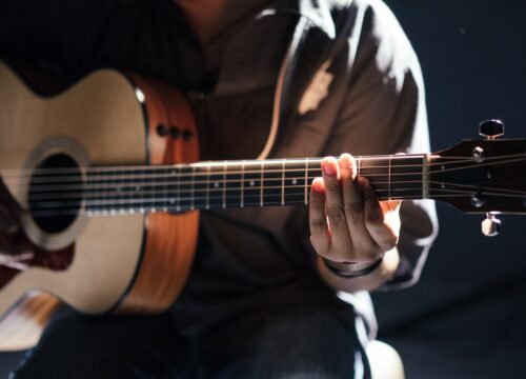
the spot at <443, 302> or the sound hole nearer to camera The sound hole
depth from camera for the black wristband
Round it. 119 centimetres
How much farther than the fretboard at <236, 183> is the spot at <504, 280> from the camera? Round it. 33 centimetres
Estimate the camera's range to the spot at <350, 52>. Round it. 121 centimetres
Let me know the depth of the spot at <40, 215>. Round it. 134 centimetres
